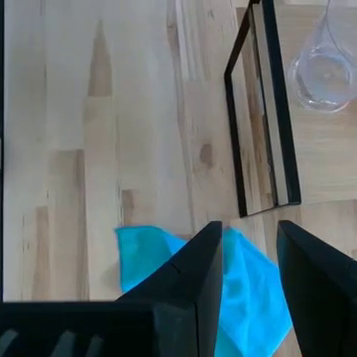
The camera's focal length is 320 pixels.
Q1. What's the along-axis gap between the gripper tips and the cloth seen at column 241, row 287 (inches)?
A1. 8.6

